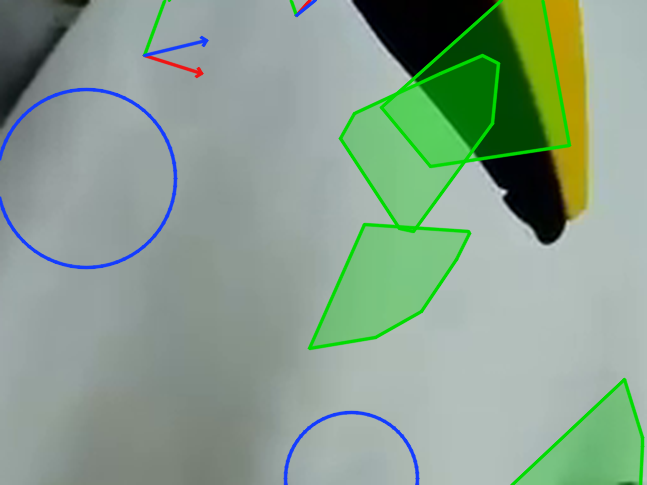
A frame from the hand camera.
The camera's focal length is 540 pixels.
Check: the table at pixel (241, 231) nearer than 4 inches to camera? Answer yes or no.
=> no
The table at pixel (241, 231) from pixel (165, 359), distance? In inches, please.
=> 1.6
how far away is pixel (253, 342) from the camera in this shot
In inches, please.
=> 5.3
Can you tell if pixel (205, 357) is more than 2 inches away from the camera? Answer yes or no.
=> yes
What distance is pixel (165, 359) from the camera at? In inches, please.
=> 5.1
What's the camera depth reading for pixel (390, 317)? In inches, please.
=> 5.6
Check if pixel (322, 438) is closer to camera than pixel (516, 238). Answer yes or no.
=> yes
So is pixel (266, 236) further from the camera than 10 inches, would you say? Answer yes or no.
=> no
